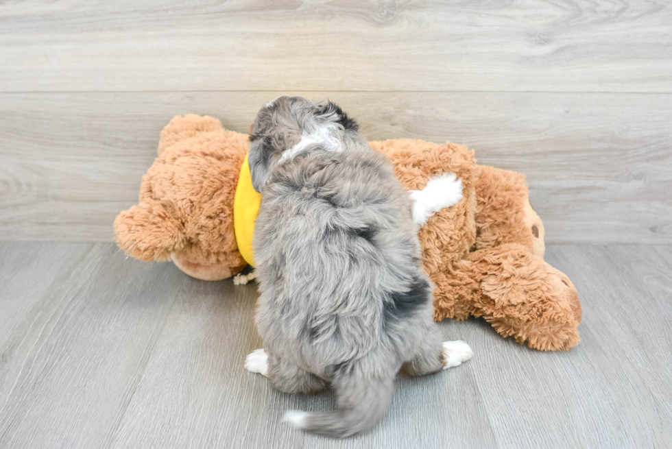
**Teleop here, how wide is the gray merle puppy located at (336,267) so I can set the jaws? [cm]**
Around 13.5 cm, I'd say.

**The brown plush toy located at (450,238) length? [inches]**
I'd say 17.8 in.

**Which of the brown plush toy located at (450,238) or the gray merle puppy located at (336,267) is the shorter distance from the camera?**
The gray merle puppy is in front.

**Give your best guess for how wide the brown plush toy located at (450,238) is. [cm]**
18.7 cm wide.

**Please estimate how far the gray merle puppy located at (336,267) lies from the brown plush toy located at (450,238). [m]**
Approximately 0.171 m.

